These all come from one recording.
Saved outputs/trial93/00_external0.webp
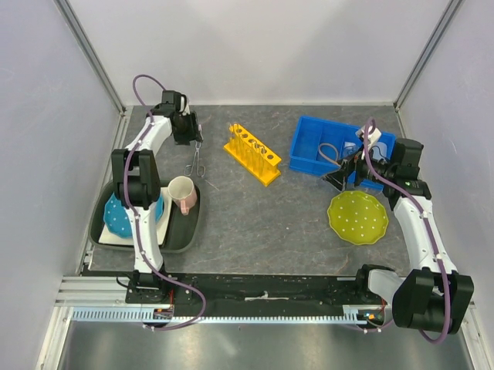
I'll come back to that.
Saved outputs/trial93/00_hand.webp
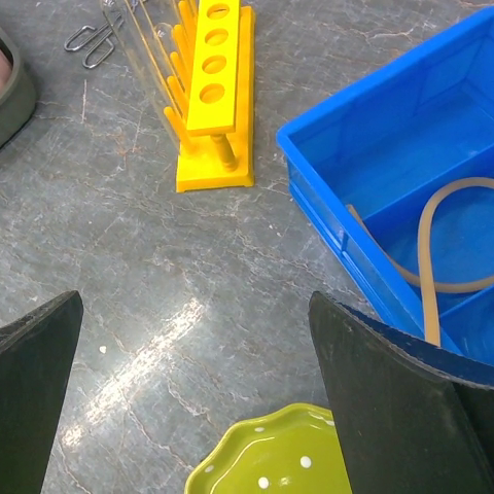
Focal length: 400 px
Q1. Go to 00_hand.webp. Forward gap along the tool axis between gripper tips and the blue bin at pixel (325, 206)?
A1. 122 millimeters.

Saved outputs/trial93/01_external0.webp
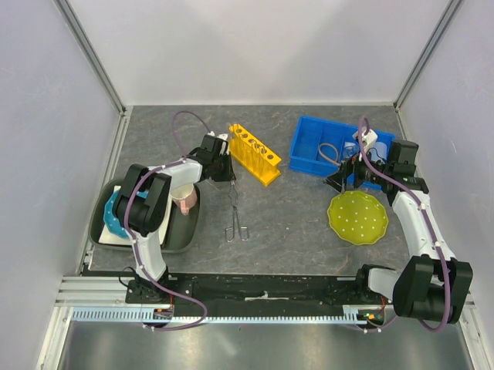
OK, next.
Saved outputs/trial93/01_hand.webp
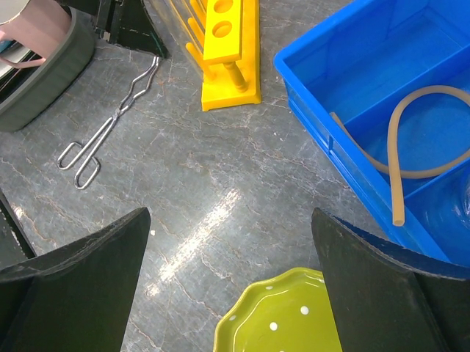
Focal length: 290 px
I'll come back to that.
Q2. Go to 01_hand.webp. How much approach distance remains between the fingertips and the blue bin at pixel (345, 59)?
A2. 229 millimeters.

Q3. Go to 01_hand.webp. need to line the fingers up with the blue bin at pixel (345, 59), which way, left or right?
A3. Right.

